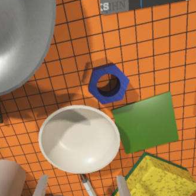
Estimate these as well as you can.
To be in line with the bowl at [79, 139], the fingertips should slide 0.4 centimetres left.
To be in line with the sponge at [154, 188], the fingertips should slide 9.5 centimetres right.
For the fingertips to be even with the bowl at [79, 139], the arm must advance 7.0 centimetres.
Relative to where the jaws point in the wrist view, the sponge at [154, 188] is 6.6 centimetres down.
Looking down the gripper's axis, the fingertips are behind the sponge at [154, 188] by 4.1 centimetres.
